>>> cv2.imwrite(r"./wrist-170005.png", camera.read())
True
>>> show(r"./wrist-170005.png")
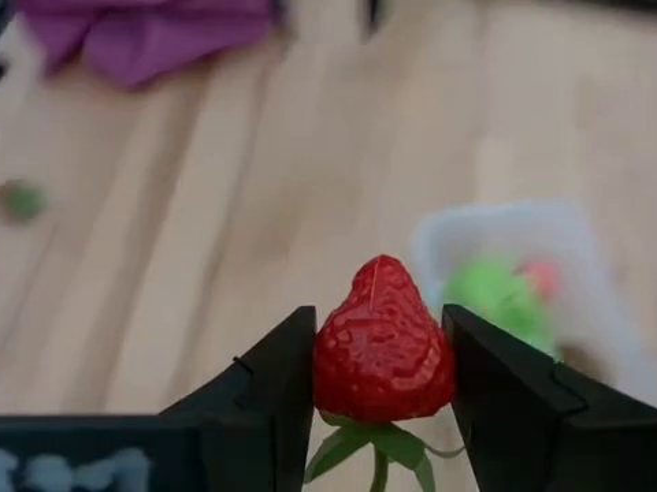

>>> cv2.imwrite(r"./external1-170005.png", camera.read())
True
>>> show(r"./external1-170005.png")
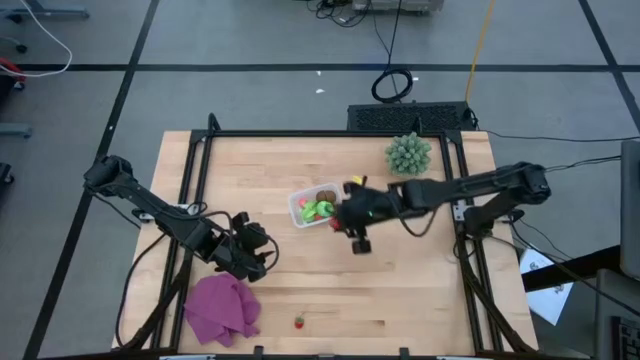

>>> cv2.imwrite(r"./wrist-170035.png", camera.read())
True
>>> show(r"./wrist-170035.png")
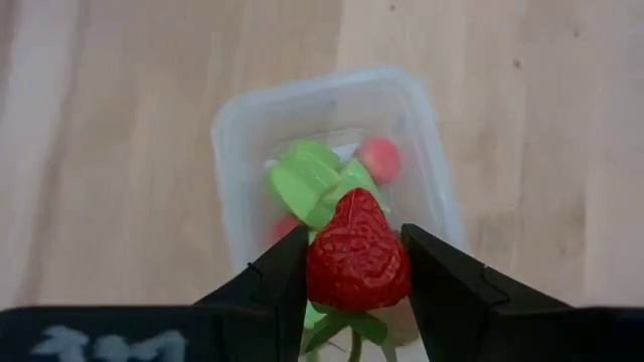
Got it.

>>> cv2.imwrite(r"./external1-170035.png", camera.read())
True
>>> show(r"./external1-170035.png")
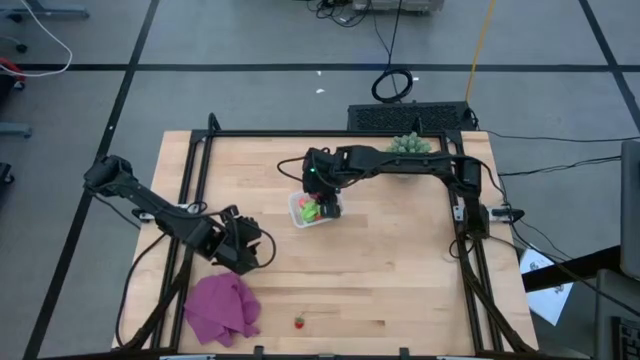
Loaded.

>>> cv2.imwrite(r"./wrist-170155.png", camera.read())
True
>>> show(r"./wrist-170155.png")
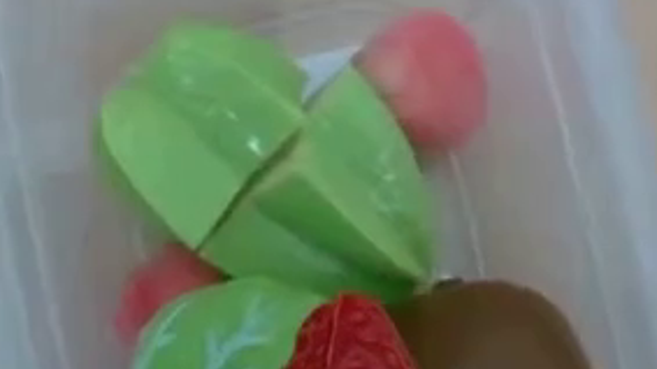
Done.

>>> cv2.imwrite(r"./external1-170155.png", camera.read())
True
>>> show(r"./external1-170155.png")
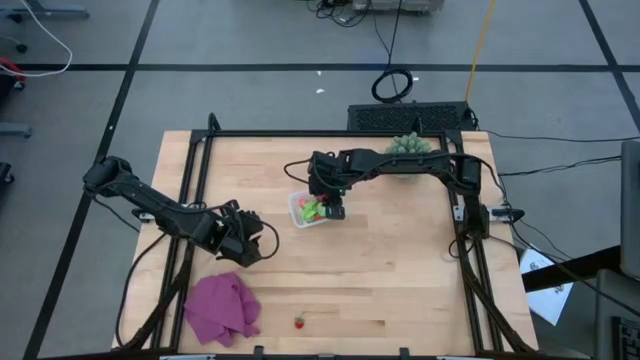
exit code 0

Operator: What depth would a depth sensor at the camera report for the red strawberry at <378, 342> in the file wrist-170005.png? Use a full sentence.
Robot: The red strawberry at <378, 342> in the file wrist-170005.png sits about 8.5 cm away.
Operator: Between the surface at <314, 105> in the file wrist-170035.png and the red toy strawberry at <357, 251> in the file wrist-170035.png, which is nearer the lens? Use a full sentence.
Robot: I'd say the red toy strawberry at <357, 251> in the file wrist-170035.png.
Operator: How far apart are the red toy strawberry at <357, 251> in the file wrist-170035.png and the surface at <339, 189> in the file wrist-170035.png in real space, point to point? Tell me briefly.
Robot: roughly 9.8 cm
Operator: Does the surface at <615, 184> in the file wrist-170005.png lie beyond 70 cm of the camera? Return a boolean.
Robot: False
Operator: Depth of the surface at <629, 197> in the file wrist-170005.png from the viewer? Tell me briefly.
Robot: 36.1 cm.
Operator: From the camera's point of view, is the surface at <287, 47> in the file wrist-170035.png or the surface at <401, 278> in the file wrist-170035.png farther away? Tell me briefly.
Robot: the surface at <287, 47> in the file wrist-170035.png
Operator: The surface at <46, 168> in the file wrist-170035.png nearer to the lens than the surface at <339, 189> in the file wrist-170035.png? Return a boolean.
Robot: False
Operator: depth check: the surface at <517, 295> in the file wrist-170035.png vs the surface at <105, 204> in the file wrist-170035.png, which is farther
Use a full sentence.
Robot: My answer is the surface at <105, 204> in the file wrist-170035.png.
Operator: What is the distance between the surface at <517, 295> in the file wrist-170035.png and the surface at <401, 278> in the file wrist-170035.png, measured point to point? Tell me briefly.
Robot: Straight line: 3.0 cm.
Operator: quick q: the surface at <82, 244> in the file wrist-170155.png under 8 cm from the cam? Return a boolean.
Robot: False
